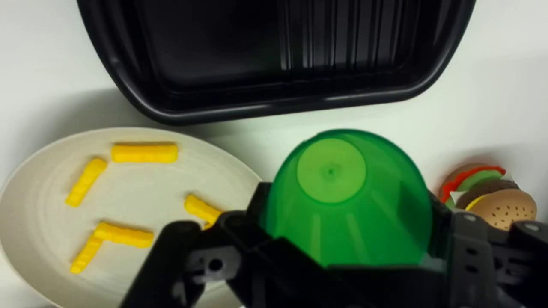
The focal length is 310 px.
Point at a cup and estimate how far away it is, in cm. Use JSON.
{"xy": [342, 231], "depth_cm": 16.0}
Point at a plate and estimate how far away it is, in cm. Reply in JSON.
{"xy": [145, 190], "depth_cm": 29.3}
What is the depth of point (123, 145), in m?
0.266
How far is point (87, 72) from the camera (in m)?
0.235
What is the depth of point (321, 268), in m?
0.086
